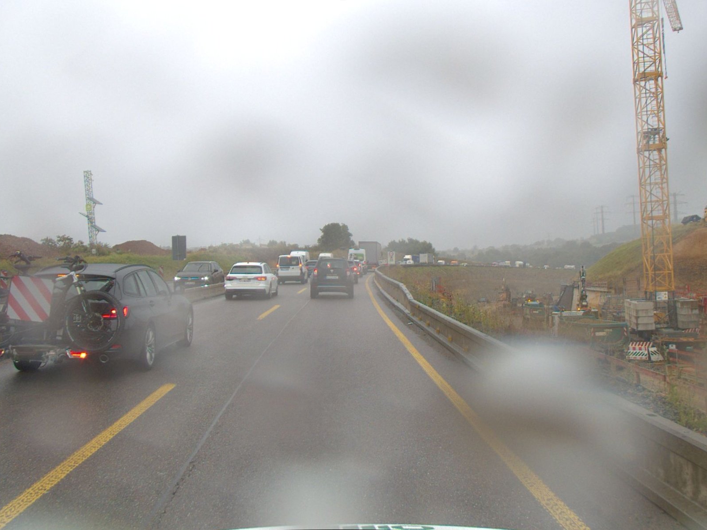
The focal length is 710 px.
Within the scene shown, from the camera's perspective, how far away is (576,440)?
20.5 ft

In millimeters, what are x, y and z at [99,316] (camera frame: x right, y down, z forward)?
(-2935, 572, 8175)

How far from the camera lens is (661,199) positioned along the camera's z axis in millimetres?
53773

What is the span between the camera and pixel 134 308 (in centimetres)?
853

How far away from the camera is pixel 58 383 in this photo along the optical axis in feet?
26.0

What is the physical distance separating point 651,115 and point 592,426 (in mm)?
51366

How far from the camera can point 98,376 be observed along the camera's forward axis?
26.7ft

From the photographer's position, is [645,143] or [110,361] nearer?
[110,361]

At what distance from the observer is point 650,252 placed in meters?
52.6

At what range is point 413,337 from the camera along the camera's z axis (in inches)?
608

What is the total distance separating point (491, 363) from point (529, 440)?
2661mm

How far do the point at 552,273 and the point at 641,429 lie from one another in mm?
2410

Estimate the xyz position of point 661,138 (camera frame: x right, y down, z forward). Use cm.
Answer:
(2248, -884, 5242)

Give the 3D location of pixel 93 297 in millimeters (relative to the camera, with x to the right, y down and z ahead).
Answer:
(-2980, 354, 8135)

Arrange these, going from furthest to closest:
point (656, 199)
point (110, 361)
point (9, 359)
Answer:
1. point (656, 199)
2. point (110, 361)
3. point (9, 359)

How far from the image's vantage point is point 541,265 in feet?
26.5

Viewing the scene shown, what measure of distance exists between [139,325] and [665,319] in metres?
55.6

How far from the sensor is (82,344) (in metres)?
8.15

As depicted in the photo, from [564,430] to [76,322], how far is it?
17.5 feet

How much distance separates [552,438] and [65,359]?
17.0 feet

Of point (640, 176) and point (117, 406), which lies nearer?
point (117, 406)

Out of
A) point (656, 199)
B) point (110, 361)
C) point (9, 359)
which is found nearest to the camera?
point (9, 359)
